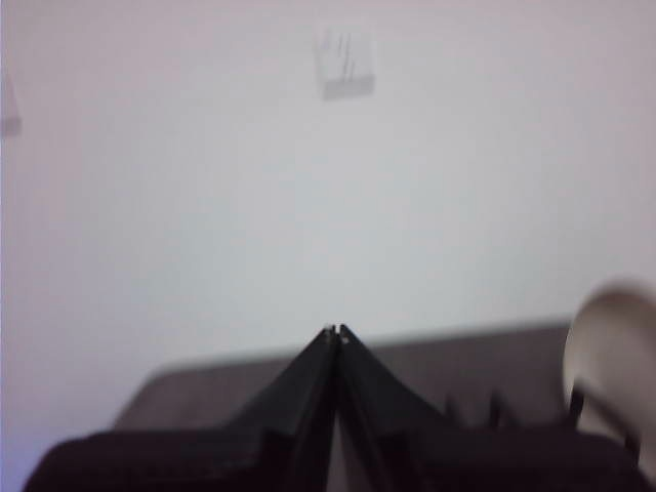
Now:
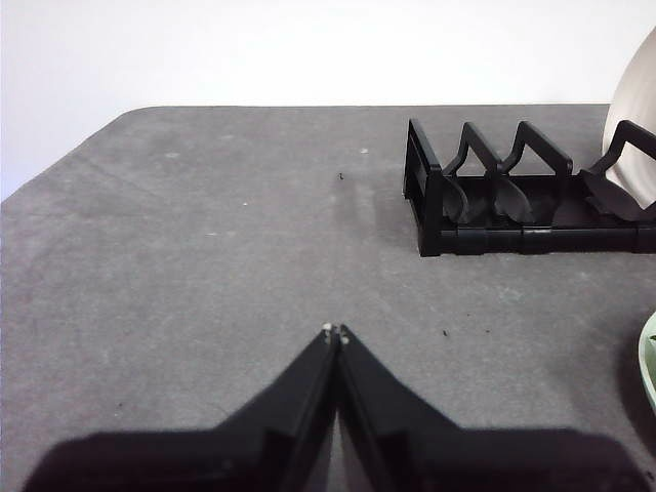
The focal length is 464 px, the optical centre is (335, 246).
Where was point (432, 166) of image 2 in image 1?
hidden
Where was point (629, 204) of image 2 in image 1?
hidden
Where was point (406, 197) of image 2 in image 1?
hidden
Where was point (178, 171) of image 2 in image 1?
hidden
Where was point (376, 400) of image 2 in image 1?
on the gripper
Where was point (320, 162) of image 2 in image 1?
hidden
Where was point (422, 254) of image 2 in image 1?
out of view
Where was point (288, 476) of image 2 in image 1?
on the gripper
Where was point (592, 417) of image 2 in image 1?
out of view
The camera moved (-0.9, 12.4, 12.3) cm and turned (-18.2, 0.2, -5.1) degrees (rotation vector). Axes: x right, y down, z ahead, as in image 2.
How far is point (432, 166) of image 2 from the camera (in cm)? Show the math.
Match in image 1: hidden, so can't triangulate
Depth: about 34.5 cm
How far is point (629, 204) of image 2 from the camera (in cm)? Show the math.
Match in image 1: hidden, so can't triangulate
Depth: about 40.6 cm
